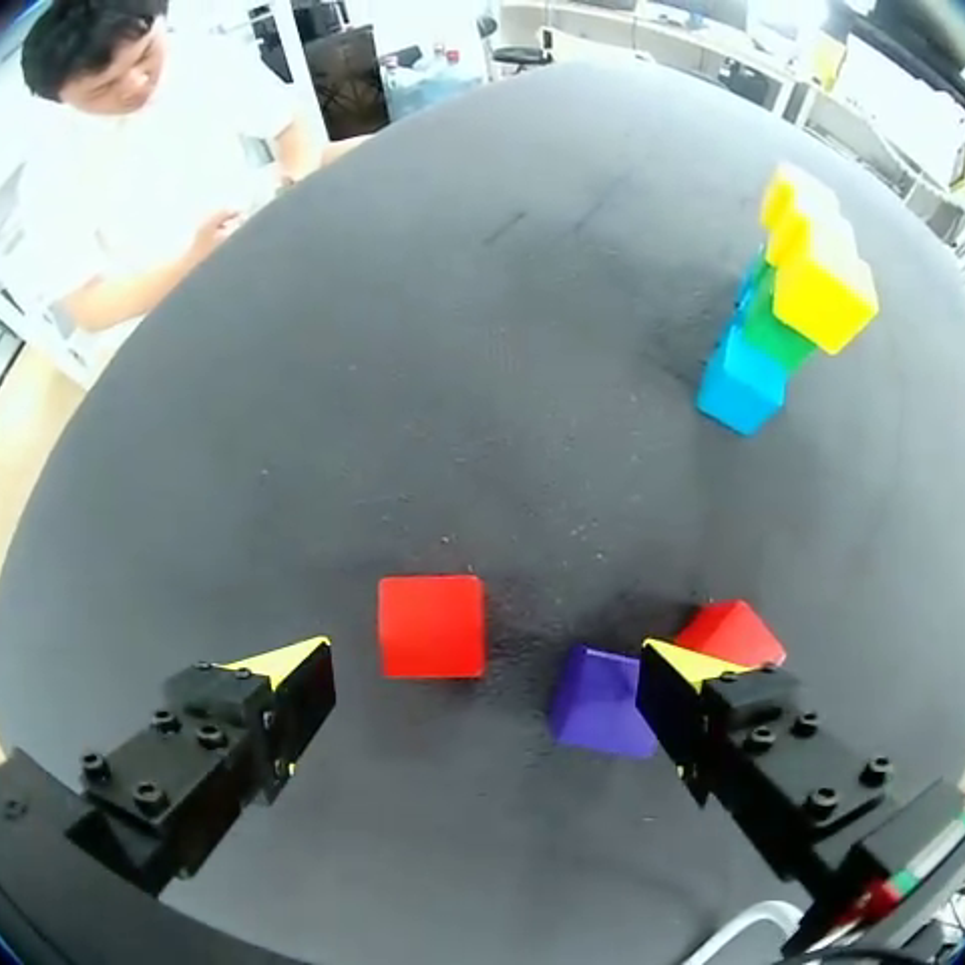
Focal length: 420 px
- From the camera's view, which way should the red cube at pixel (433, 624) not be slid if it is meant to get closer to the purple cube at pixel (600, 700) sideways: right or left?
- left
- If a robot mixed up left and right and fetched what it thought was the right one of the red cube at pixel (433, 624) and the purple cube at pixel (600, 700) in this image, which would it bring, the red cube at pixel (433, 624) or the purple cube at pixel (600, 700)?
- the red cube
